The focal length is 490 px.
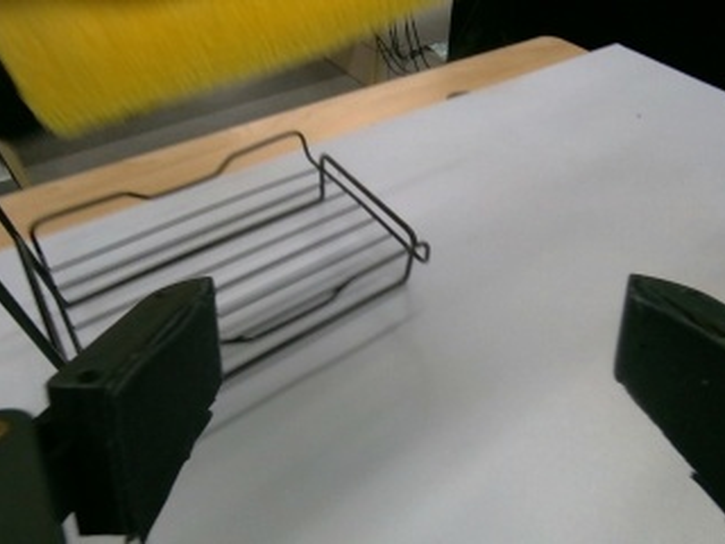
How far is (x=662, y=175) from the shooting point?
445mm

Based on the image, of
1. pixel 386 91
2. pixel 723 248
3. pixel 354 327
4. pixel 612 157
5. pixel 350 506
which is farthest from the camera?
pixel 386 91

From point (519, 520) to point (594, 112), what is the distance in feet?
1.444

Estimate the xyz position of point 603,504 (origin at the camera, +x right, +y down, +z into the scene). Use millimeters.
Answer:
(122, 117, 245)

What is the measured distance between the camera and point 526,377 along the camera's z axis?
295 mm

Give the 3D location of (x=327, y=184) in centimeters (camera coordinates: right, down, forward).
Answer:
(-3.0, -7.4, 41.7)

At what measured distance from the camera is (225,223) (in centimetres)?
38.0

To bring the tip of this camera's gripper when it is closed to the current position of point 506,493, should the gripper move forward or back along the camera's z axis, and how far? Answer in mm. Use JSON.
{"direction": "forward", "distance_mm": 134}

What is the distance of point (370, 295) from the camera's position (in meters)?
0.334

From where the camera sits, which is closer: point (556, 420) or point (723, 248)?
point (556, 420)

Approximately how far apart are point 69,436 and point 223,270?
292 millimetres

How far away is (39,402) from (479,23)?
158.3 centimetres

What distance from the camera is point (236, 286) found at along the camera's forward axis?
1.102 ft

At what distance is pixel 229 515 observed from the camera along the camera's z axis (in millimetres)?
237

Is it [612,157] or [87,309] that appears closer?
[87,309]

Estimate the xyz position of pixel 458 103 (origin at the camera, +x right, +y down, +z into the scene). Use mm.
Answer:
(103, -180, 523)

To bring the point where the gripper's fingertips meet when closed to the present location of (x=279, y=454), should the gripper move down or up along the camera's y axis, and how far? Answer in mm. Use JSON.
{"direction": "down", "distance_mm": 88}

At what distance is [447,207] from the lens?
40.2 cm

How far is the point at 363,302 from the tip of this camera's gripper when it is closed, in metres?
0.217

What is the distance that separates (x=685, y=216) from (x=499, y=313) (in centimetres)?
20.8

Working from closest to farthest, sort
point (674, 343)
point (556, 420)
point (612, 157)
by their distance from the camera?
point (674, 343), point (556, 420), point (612, 157)

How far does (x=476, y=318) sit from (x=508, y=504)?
4.63 inches

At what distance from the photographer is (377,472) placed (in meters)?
0.253

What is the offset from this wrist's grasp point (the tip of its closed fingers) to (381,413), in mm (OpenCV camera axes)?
(0, 72, 162)

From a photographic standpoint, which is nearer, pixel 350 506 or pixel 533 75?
pixel 350 506

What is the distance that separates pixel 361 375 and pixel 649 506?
0.163m

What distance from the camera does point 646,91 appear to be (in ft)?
1.827
